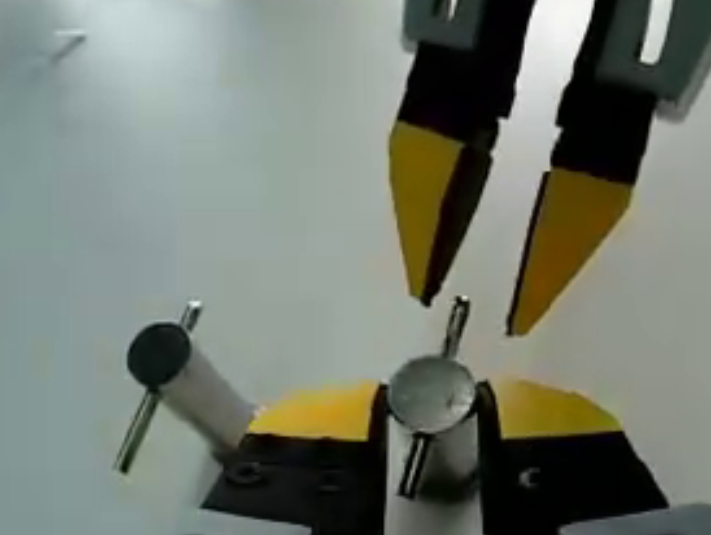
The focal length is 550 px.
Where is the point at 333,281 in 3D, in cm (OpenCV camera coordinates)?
(-0.9, 0.6, 22.6)

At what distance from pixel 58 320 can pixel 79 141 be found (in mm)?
142

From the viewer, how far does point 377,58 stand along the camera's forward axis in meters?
0.325

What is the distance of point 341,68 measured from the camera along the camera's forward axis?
1.057 feet

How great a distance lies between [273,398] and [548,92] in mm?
214

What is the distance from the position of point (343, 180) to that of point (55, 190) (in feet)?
0.584

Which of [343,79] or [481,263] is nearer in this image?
[481,263]

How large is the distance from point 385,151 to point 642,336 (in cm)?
15.1

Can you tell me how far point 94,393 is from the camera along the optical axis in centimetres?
20.7

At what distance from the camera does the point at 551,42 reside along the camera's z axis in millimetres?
307

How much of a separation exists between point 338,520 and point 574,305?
0.150 m

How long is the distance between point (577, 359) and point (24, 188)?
319 mm

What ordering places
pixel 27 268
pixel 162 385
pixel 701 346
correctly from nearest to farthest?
pixel 162 385 → pixel 701 346 → pixel 27 268

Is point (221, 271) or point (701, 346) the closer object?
point (701, 346)

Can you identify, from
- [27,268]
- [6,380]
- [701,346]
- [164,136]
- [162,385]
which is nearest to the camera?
[162,385]

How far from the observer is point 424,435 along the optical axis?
120 mm

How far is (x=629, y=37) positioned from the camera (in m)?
0.108

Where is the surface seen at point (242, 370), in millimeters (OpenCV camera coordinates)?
(-43, 41, 207)

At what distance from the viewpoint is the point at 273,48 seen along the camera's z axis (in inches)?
13.87

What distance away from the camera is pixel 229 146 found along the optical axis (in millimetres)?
291

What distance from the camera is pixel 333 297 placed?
0.221 metres

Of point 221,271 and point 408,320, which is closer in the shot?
point 408,320

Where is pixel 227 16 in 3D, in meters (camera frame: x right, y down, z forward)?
(-0.107, -0.194, 0.397)
